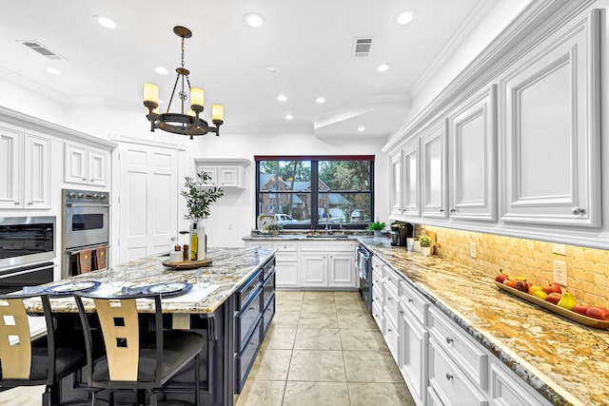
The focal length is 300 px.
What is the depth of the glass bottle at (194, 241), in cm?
274.2
